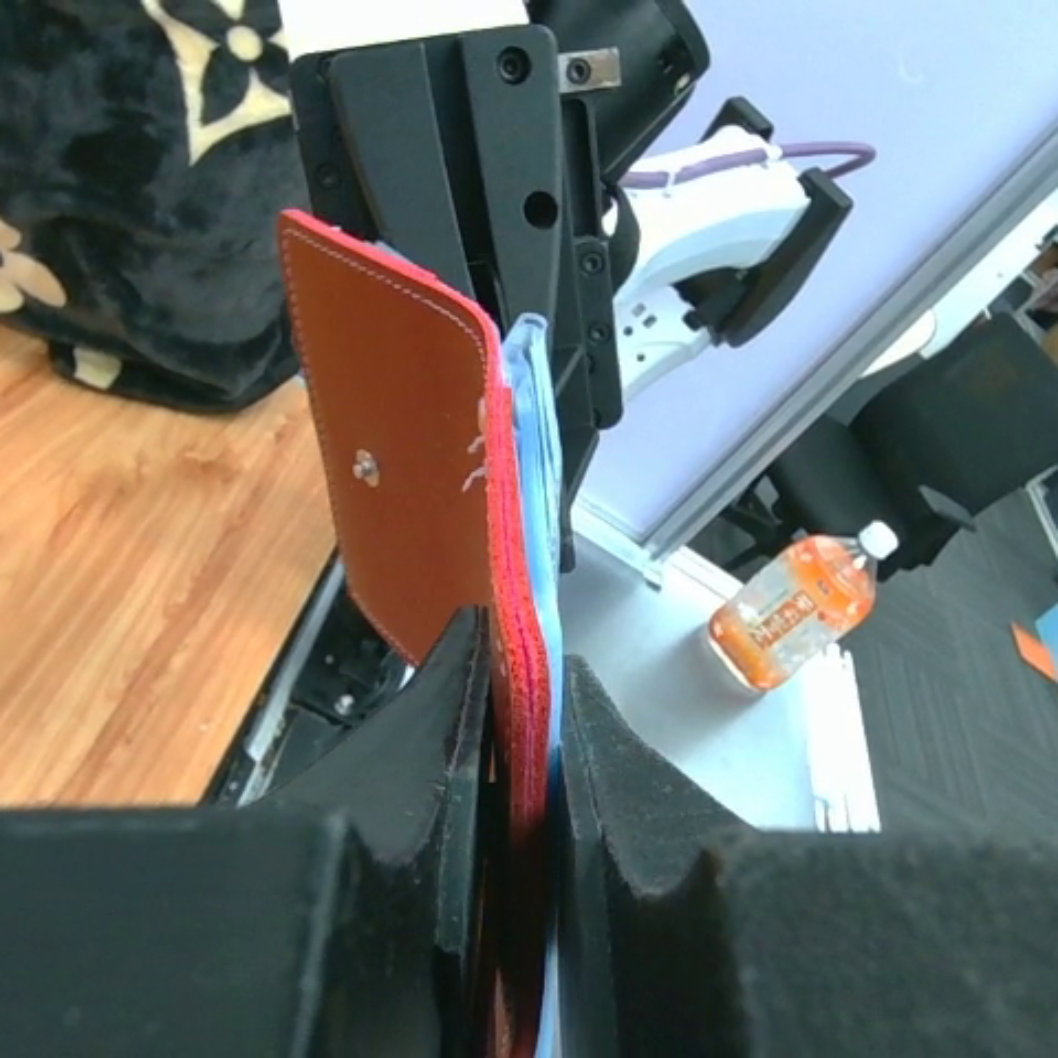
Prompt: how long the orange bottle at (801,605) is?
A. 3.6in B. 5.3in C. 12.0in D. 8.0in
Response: D.

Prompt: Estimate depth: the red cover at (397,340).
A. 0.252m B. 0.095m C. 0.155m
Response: C.

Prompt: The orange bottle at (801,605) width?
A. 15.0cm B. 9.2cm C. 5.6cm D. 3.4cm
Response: B.

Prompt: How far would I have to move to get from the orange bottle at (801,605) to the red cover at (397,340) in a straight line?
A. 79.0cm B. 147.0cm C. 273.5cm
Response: A.

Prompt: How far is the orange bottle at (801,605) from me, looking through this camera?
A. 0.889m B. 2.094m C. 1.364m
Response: A.

